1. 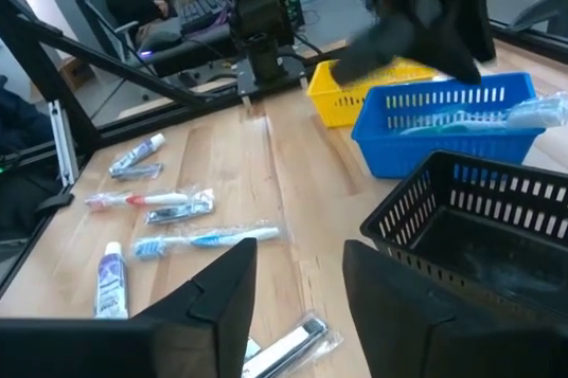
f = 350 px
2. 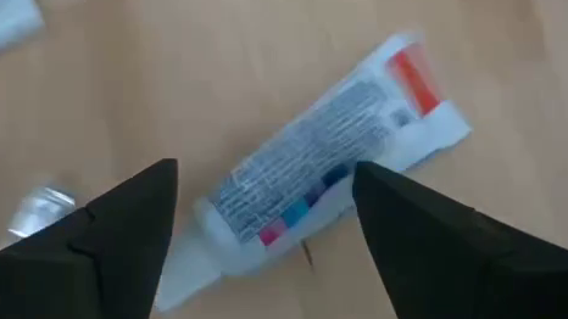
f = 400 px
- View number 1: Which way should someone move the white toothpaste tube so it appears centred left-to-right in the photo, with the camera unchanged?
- Right.
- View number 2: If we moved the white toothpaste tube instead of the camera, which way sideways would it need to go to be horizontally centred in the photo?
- Left.
